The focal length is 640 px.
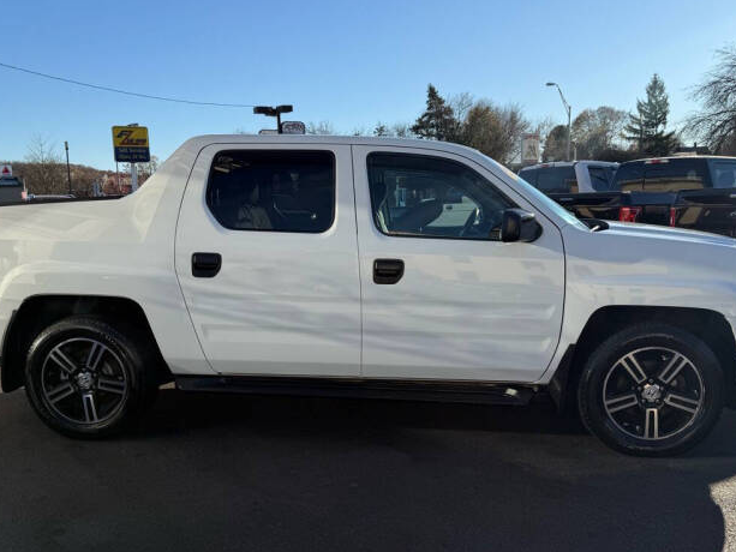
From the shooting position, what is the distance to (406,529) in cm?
312

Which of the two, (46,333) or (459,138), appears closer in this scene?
(46,333)

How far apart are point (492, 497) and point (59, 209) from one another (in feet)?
10.5

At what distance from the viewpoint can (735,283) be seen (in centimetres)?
381

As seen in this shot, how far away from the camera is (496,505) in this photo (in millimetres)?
3383

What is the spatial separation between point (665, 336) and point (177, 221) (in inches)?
121

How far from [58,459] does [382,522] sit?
7.11 feet

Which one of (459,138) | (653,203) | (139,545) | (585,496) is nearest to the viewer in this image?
(139,545)

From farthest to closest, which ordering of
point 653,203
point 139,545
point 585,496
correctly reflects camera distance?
1. point 653,203
2. point 585,496
3. point 139,545

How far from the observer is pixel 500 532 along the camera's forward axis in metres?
3.11

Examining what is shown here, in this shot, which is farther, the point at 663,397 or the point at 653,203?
the point at 653,203

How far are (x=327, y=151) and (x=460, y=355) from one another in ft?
4.99

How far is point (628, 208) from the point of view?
8424 mm

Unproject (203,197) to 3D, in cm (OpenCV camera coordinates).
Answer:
(-104, -49, 401)

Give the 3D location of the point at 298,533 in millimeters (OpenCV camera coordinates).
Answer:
(-344, 1269, 3072)

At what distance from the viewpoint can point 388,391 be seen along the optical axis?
3.99 metres

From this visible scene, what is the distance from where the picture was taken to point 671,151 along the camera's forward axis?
189 ft

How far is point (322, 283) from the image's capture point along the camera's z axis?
12.8 ft

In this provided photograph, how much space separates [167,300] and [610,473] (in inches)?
114

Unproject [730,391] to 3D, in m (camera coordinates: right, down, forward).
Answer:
(2.27, 0.73, 4.05)

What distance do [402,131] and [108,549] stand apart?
2302 inches

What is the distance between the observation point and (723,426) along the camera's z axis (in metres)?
4.58

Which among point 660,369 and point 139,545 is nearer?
point 139,545
